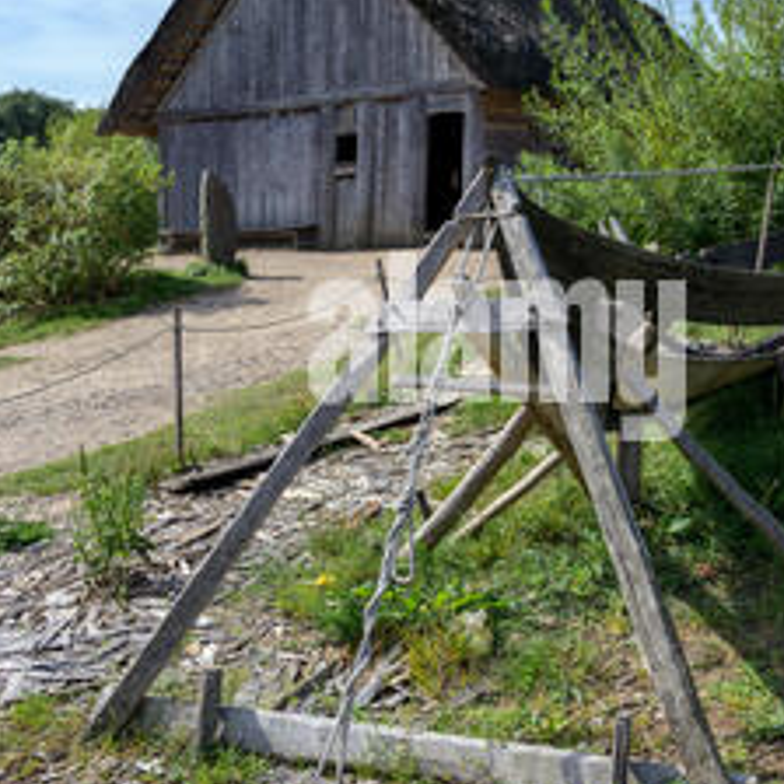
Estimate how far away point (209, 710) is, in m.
2.918
